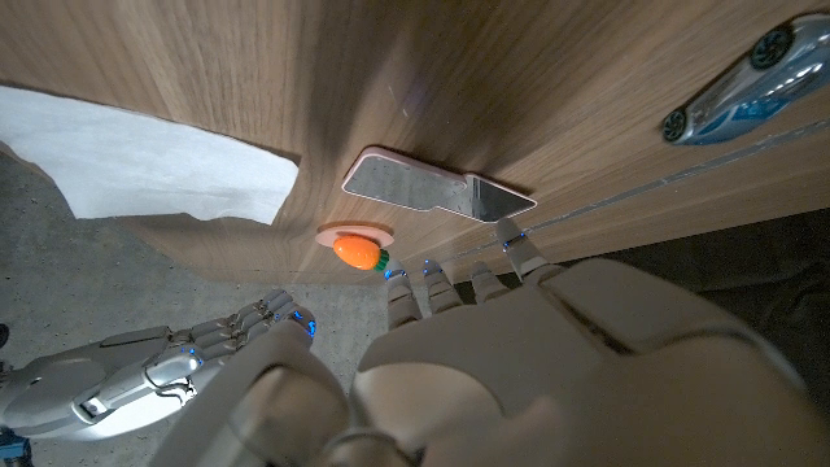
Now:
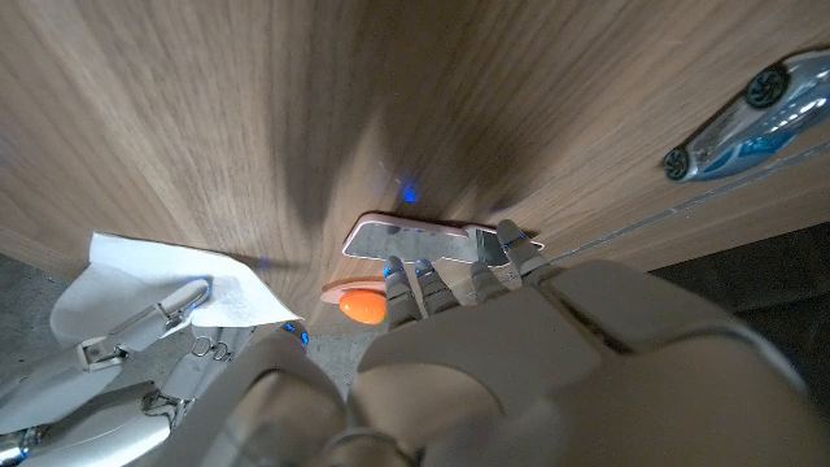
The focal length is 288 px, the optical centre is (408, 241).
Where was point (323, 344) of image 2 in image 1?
[312, 292]
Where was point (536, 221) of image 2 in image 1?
[532, 177]
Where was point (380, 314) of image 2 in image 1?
[373, 259]
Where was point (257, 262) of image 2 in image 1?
hidden
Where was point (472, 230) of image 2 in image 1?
[470, 178]
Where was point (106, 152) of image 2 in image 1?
[114, 37]
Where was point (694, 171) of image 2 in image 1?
[689, 133]
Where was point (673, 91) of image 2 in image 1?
[684, 42]
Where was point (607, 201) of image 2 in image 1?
[603, 163]
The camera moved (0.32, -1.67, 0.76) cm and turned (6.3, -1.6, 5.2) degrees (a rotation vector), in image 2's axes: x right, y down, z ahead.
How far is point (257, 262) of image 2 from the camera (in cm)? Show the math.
In image 1: hidden, so can't triangulate
Estimated depth ≈ 24.6 cm
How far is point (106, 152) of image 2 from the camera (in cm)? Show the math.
In image 1: (114, 37)
Lens distortion: small, but non-square pixels can throw off triangulation
Estimated depth ≈ 11.5 cm
